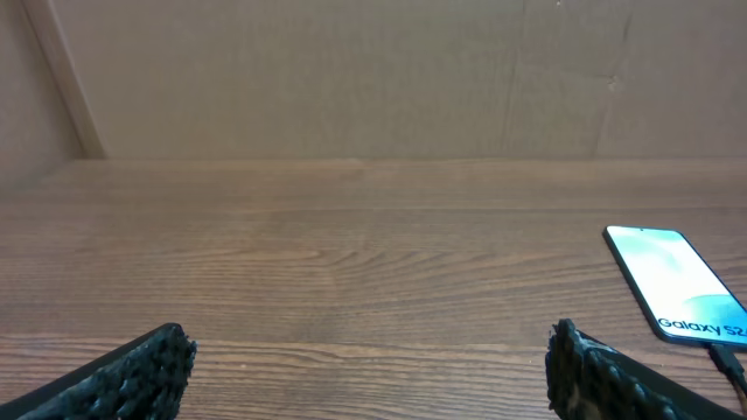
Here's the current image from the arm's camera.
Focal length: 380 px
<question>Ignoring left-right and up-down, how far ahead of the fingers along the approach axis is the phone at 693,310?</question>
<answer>0.173 meters.</answer>
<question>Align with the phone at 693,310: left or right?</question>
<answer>Right.</answer>
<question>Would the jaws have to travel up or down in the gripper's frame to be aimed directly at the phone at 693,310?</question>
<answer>Down.</answer>
